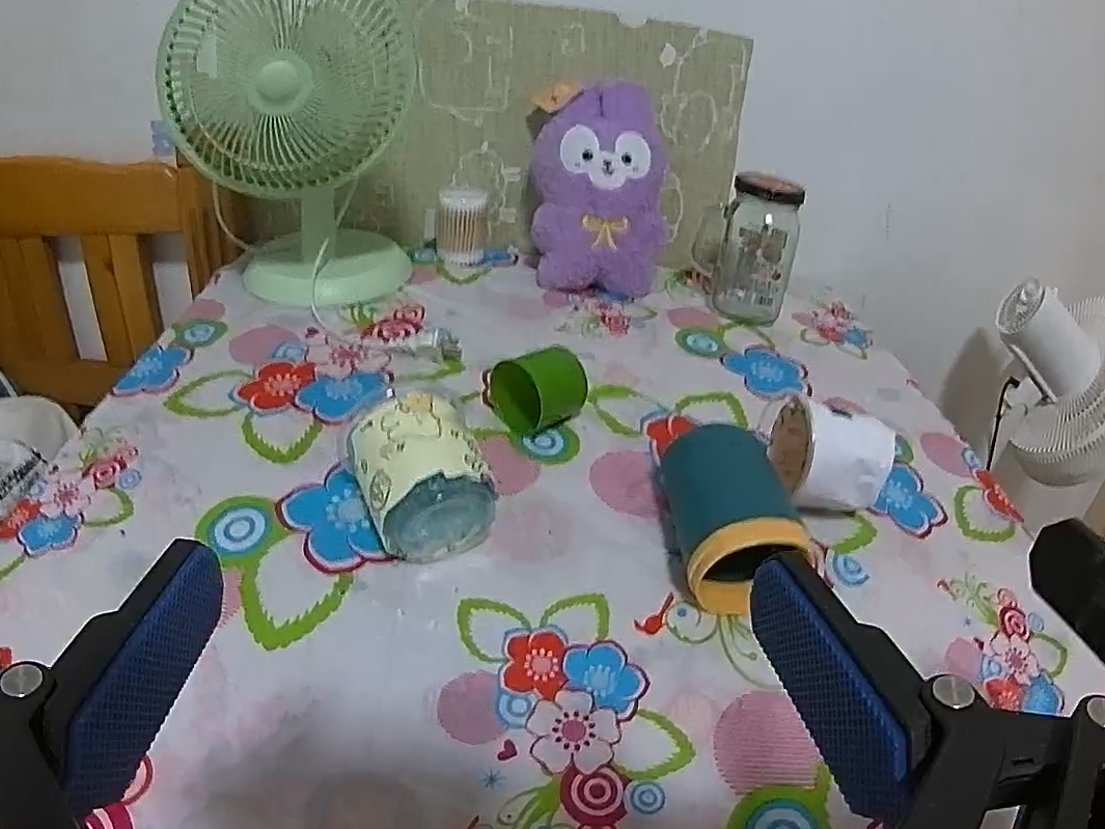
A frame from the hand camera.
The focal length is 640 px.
(1) A pointer held at the green cup should indicate the green fan. Which way in the image does it aim horizontally, left or right?
Solution: Left.
(2) Which way should I slide the crop box to centre the green fan, right or left?
Solution: Left.
(3) Suppose a haze effect is added that grows stronger toward the bottom of the picture; which of the green fan or the jar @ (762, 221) looks hazier?
Solution: The jar.
(4) Flicking between left and right images of a stereo camera here, which would appear to jump less: the purple plush or the green cup?
Solution: The purple plush.
(5) To push the jar off the farther of the photo's left and right edges, which side of it do I poke, right or left?
Solution: Right.
(6) After swapping the positions of the green cup and the jar in an editor, which side of the green cup is the jar on, left or right?
Solution: Left.
